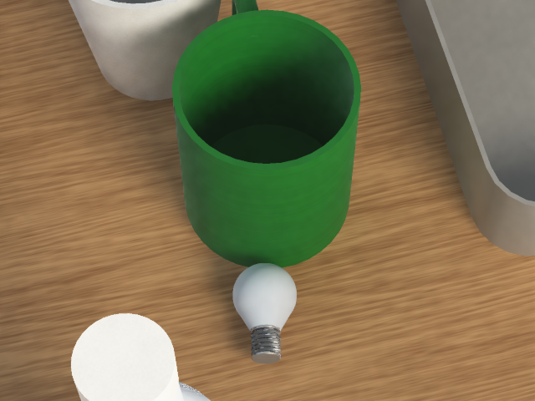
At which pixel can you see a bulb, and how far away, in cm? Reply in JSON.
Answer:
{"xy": [265, 307], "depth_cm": 63.3}

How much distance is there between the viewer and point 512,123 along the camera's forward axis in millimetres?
705

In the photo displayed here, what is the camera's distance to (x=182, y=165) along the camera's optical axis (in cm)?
63.6

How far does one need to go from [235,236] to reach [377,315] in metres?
0.078

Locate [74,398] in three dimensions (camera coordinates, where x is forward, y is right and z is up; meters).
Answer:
(0.641, -0.088, -0.091)

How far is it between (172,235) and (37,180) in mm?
75

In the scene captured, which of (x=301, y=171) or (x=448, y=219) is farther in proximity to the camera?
(x=448, y=219)

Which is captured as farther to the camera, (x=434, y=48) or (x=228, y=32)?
(x=434, y=48)

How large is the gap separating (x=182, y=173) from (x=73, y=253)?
0.236ft

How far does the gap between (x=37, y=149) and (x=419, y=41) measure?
0.661 ft

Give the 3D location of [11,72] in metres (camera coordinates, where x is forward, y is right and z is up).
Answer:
(0.723, -0.133, 0.067)

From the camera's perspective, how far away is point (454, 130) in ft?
2.235

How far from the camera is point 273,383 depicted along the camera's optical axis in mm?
644

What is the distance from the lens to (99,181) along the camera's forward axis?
69.3cm

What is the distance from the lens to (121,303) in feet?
2.173

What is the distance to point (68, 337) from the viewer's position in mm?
654

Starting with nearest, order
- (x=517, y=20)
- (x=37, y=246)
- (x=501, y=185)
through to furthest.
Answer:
(x=501, y=185), (x=37, y=246), (x=517, y=20)

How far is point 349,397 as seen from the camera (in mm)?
641
